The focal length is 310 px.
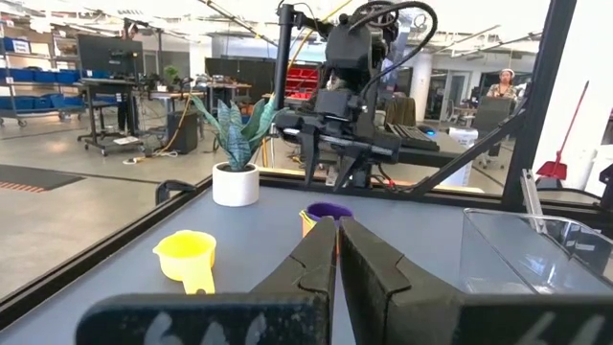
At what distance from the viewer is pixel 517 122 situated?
68.9 centimetres

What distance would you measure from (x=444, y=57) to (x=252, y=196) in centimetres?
438.4

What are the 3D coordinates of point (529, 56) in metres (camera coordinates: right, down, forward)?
(2.910, -1.581, 4.056)

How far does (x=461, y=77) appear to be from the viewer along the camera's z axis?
4.235 meters

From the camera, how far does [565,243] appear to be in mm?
449

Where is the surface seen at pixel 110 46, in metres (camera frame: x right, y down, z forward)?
(-2.444, -1.589, 3.776)

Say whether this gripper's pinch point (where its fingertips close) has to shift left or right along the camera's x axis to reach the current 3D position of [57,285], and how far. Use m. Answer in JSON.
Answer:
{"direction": "left", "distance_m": 0.301}

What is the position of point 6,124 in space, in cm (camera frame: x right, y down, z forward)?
(-509.1, -86.6, 516.4)

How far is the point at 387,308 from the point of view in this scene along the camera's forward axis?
59mm

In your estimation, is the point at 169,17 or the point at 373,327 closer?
the point at 373,327

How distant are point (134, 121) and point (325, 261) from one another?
5227mm

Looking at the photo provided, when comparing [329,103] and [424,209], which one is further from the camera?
[424,209]

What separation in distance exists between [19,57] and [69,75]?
599 mm

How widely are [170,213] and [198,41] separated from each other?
4858mm

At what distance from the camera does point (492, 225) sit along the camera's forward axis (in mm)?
449

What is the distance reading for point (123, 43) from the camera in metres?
3.867

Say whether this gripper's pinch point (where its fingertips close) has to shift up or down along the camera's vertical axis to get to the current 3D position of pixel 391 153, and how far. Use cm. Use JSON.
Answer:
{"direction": "up", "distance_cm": 4.9}

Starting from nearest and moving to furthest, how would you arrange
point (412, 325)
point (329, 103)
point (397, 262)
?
1. point (412, 325)
2. point (397, 262)
3. point (329, 103)

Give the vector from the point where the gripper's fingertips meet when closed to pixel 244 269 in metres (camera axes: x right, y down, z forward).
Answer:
(-0.100, 0.112, 0.323)

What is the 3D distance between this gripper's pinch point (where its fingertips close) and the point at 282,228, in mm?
465

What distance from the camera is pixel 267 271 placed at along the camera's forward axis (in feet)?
1.416

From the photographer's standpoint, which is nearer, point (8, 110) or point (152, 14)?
point (8, 110)

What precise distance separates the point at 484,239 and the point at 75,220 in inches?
110.16

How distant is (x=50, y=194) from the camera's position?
9.145 ft

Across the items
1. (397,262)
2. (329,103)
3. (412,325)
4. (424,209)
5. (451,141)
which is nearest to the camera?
(412,325)

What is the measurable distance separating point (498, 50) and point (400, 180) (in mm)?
4227

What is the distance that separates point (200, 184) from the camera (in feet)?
2.304
